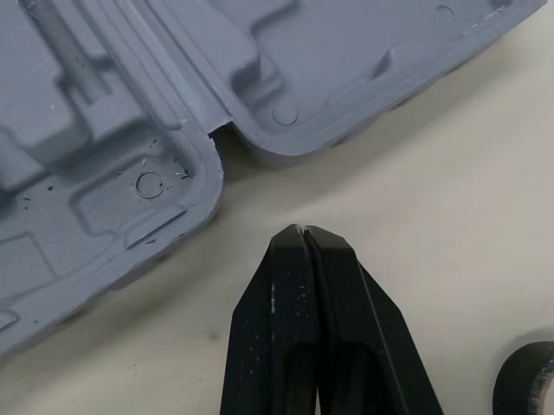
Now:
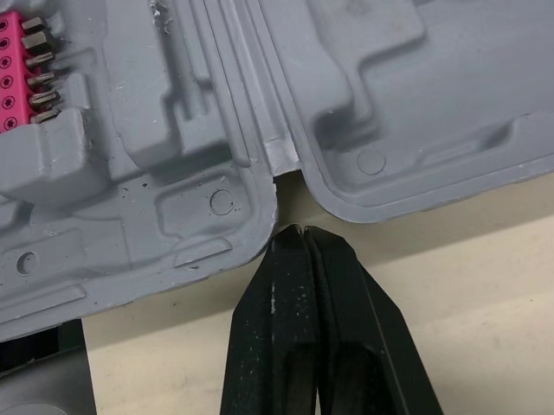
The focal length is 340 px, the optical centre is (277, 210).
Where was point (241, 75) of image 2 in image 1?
[142, 45]
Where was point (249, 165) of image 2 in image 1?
[180, 127]
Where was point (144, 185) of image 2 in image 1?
[50, 188]
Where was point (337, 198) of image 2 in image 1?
[274, 137]
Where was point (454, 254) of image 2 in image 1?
[375, 177]
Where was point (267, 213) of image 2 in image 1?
[213, 167]
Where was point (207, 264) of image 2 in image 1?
[164, 234]
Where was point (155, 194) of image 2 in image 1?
[67, 195]
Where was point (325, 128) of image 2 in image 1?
[240, 84]
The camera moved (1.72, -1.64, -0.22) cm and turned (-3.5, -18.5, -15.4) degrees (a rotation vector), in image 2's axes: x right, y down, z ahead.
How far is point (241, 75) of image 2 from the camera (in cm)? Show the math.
In image 1: (142, 45)
Lens distortion: small
With the camera's turn undone = (142, 45) rotated by (3.5, 18.5, 15.4) degrees = (304, 13)
Shift in x = 304 - 241 = 63 px
Pixels from centre = 304 - 277 = 27 px
Depth = (focal length * move right - pixels from centre * move ahead) / shift = (340 * 1.72 - 27 * (-0.22)) / 63 = (584.8 - (-5.94)) / 63 = 590.74 / 63 = 9.4 cm
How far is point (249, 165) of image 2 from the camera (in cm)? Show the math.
In image 1: (180, 127)
Lens distortion: small
With the camera's turn undone = (180, 127) rotated by (3.5, 18.5, 15.4) degrees = (318, 99)
Shift in x = 318 - 249 = 69 px
Pixels from centre = 318 - 277 = 41 px
Depth = (focal length * move right - pixels from centre * move ahead) / shift = (340 * 1.72 - 41 * (-0.22)) / 69 = (584.8 - (-9.02)) / 69 = 593.82 / 69 = 8.6 cm
